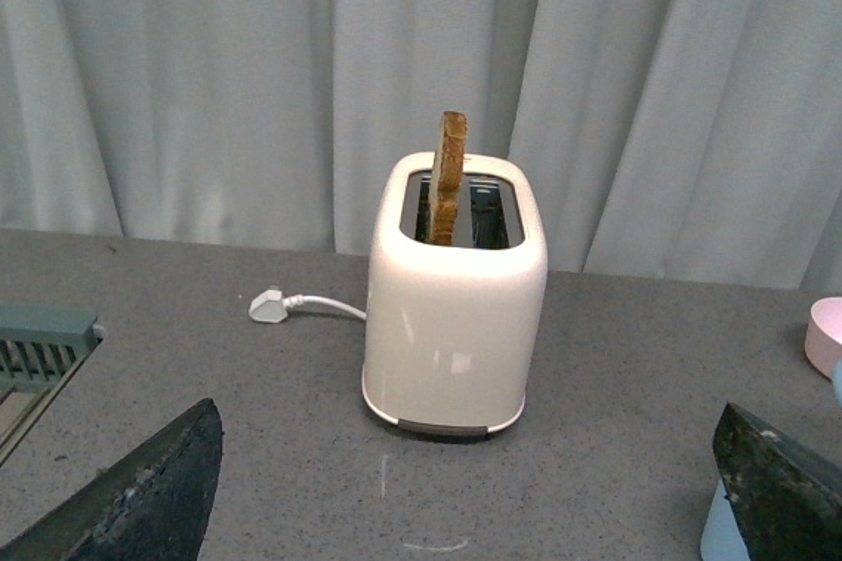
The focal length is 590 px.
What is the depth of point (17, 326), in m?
0.57
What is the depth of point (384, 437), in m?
0.48
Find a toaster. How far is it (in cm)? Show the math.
Location: (456, 305)
Opposite edges: (368, 286), (540, 303)
Apparent size = √((540 - 368)² + (303 - 286)²) = 173 px
Real size ≈ 12.3 cm
Depth = focal length · real size / apparent size = 590 · 12.3 / 173 = 41.9 cm
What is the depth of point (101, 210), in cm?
72.3
